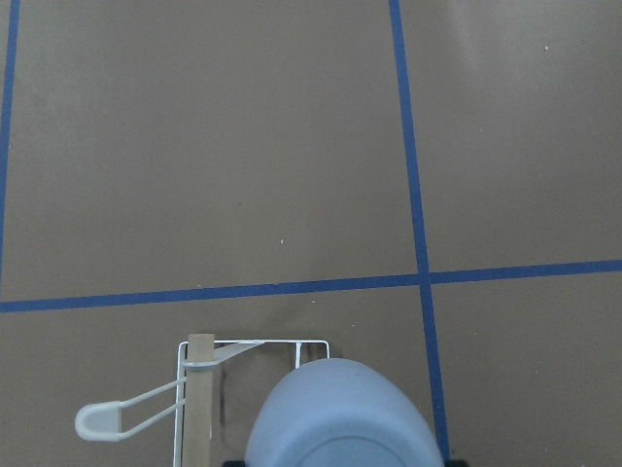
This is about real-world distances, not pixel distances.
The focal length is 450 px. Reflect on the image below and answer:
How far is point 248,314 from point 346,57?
10.50 inches

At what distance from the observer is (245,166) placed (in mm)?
435

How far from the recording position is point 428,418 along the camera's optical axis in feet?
1.259

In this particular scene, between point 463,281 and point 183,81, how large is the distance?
1.094ft

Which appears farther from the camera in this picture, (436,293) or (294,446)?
(436,293)

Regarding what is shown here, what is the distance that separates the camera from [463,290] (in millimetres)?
401

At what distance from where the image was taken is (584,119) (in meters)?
0.419

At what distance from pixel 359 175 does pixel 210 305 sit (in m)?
0.184

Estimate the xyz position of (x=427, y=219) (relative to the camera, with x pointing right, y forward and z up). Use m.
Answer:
(0.106, 0.414, 0.015)

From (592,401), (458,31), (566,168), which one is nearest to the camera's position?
(592,401)

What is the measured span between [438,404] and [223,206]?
26.2 cm

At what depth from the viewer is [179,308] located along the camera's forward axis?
0.416 metres

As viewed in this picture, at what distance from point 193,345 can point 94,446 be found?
247mm

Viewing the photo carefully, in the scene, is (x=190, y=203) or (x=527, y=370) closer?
(x=527, y=370)

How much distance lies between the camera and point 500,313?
1.296 feet

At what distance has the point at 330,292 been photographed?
1.341ft

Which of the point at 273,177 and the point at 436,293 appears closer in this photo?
the point at 436,293

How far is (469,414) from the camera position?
383mm

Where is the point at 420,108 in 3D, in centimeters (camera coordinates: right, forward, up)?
(10.5, 43.2, 12.1)

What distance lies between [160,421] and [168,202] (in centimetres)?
20.0

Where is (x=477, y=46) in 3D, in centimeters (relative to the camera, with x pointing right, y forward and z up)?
(16.2, 43.9, 18.4)

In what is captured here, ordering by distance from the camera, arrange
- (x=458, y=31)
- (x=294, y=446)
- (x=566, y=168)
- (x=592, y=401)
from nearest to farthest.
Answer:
1. (x=294, y=446)
2. (x=592, y=401)
3. (x=566, y=168)
4. (x=458, y=31)

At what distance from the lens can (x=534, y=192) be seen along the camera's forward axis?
1.347ft
